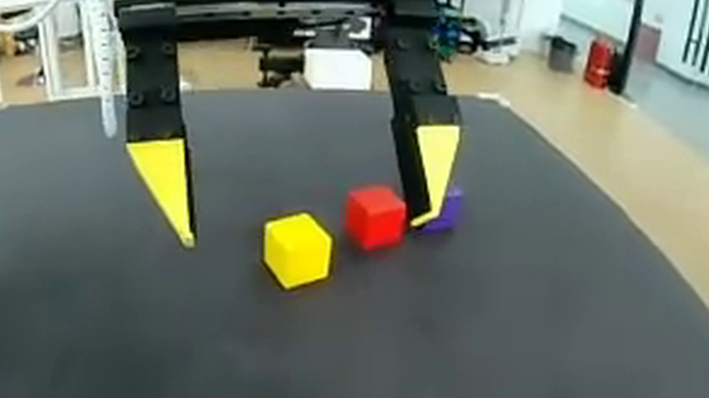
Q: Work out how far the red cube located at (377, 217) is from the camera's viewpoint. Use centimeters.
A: 33.7 centimeters
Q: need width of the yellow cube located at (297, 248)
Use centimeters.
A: 4.0 centimeters
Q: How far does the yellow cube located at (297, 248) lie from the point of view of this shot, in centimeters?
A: 30.3 centimeters
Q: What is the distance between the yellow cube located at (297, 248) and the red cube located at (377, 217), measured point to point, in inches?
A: 2.7 inches
